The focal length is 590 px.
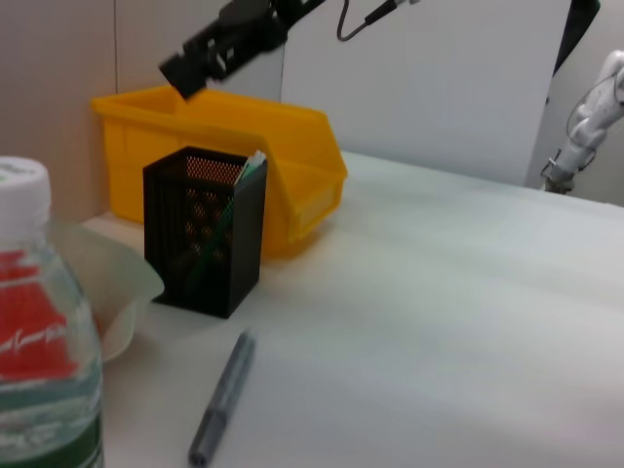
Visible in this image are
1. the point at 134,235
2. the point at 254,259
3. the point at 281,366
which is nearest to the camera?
the point at 281,366

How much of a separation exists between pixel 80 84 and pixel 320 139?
23.7 centimetres

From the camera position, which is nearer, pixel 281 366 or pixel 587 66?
pixel 281 366

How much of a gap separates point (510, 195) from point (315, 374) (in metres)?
0.520

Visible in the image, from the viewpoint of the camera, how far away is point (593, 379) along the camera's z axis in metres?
0.435

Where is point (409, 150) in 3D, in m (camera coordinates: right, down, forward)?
(0.166, -0.137, 0.943)

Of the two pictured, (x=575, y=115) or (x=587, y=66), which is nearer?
(x=575, y=115)

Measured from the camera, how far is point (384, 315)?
48.9cm

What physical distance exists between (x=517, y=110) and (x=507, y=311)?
457 millimetres

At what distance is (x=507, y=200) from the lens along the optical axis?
80.1 cm

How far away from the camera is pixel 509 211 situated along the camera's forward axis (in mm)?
761

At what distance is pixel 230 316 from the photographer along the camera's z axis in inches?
18.22

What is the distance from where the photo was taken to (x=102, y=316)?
1.338 ft

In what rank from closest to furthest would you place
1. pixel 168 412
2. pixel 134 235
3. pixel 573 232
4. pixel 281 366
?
1. pixel 168 412
2. pixel 281 366
3. pixel 134 235
4. pixel 573 232

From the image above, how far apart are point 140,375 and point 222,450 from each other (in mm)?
85

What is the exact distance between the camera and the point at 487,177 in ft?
3.027

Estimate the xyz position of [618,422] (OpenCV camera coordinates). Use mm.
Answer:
(205, 122, 392)

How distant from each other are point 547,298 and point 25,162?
1.544ft

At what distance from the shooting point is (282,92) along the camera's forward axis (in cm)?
97.2

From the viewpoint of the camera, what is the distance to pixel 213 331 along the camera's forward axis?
44.2cm

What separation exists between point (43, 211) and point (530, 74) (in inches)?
31.46

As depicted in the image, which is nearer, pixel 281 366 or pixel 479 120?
pixel 281 366

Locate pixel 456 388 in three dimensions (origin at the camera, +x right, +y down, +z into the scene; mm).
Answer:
(104, 104, 409)
